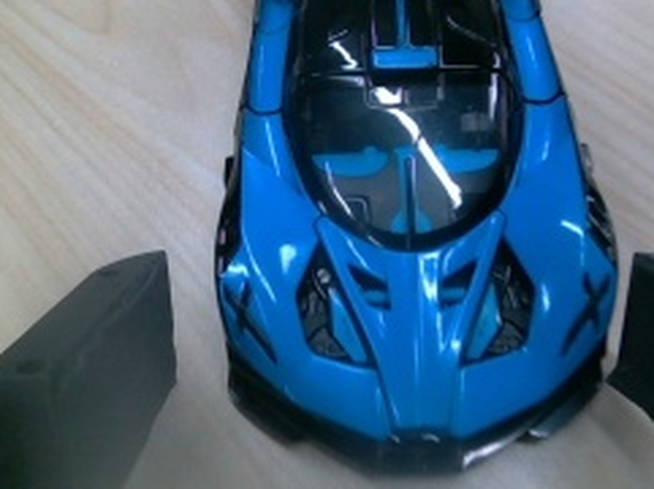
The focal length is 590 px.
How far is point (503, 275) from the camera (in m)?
0.099
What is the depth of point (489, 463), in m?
0.104
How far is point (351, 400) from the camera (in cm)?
9.4
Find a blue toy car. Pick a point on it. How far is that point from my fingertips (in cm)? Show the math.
Where the fingertips would meet: at (390, 280), depth ≈ 11.2 cm
Blue toy car: at (419, 245), depth ≈ 9.9 cm
Ahead = object depth - fingertip depth = 9.9 - 11.2 = -1.3 cm
Right of the fingertips ≈ 0.4 cm
Down from the fingertips ≈ -0.7 cm
Distance = √(ahead² + right² + down²) = √((-1.3)² + 0.4² + (-0.7)²) = 1.5 cm
